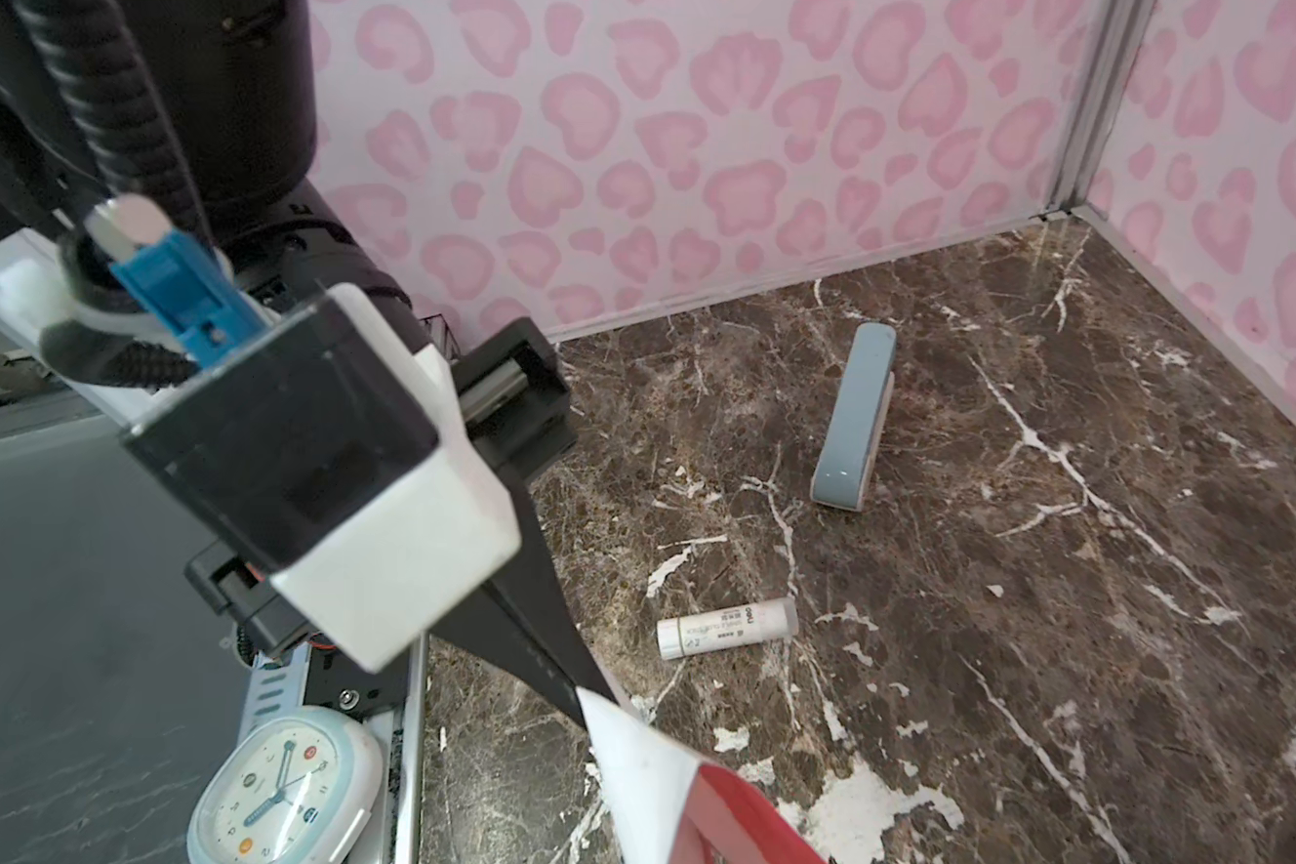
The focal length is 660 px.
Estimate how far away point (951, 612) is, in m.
0.46
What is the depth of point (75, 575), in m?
0.56
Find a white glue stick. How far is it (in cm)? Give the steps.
Location: (760, 621)
Endpoints: (658, 642), (796, 614)
Span in pixels = √((796 − 658)² + (642 − 614)²) = 141 px
True span ≈ 9.6 cm
Distance = focal length × true span / span in pixels = 660 × 9.6 / 141 = 44.9 cm
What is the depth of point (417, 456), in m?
0.10
